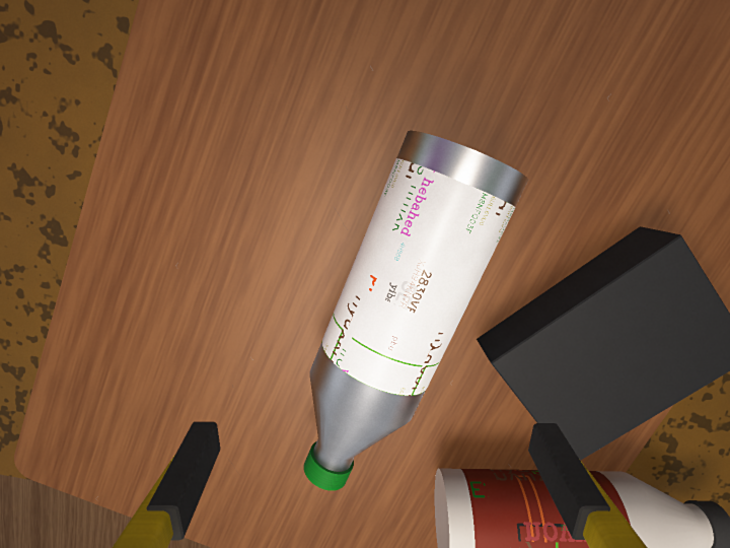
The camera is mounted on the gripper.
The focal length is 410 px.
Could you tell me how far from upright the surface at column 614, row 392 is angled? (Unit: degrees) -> 90 degrees
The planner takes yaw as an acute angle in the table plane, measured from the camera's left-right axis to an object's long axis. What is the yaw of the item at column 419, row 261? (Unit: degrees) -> 68 degrees
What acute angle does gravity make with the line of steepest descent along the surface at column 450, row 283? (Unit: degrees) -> 67 degrees
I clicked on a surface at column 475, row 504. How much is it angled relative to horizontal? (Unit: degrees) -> 61 degrees
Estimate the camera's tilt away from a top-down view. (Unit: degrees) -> 14 degrees
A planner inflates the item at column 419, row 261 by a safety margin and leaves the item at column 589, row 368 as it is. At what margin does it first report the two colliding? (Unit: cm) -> 2.9 cm
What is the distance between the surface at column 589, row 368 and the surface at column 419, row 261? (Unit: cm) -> 13.1 cm
